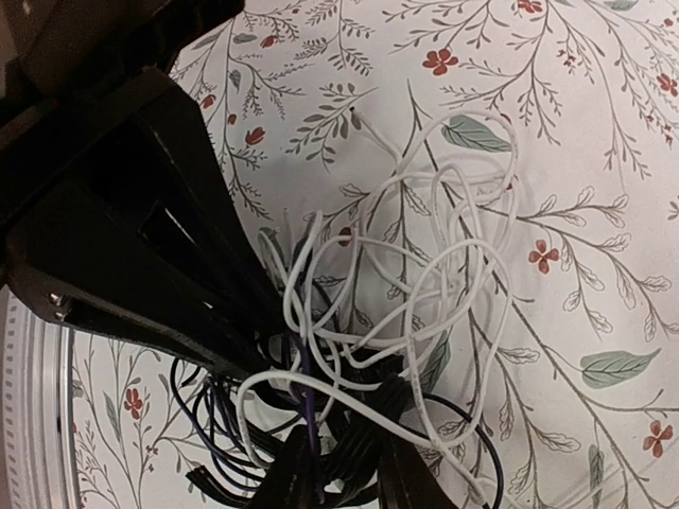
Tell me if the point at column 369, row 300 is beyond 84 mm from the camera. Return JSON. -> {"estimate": true}
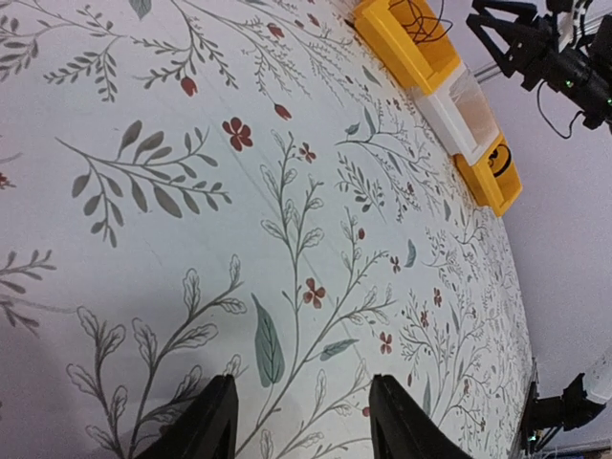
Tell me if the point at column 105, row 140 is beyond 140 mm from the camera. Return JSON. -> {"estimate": false}
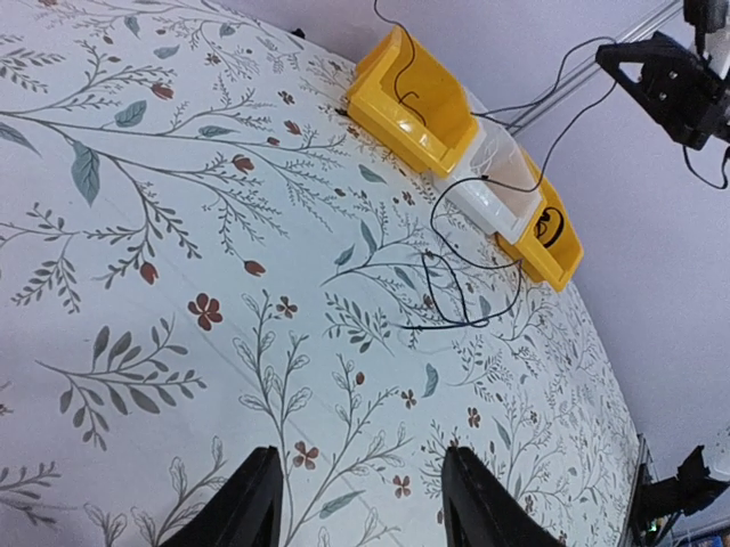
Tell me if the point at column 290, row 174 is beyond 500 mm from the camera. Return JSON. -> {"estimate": false}
